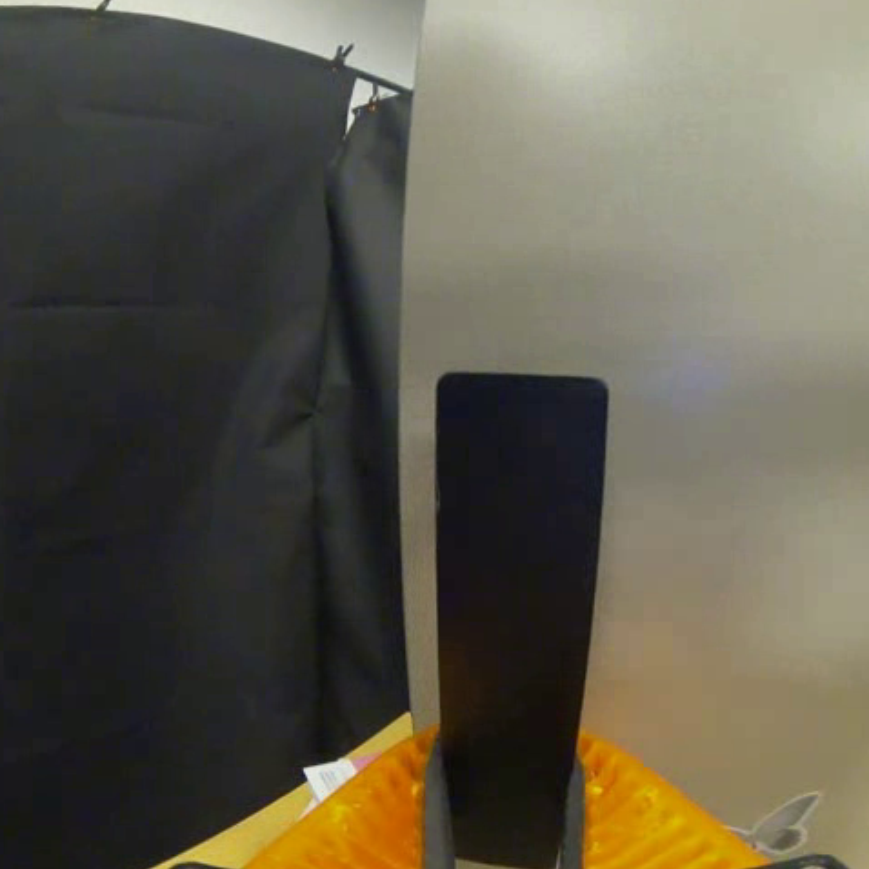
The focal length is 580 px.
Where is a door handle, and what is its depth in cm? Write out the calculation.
Location: (519, 608)
Endpoints: (437, 619), (591, 626)
Span in the image = √((591 - 437)² + (626 - 619)²) = 154 px
Real span ≈ 3.3 cm
Distance from the camera = focal length × real span / span in the image = 580 × 3.3 / 154 = 12.4 cm
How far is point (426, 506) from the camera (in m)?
0.152
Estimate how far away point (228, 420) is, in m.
0.780
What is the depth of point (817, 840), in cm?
13.2
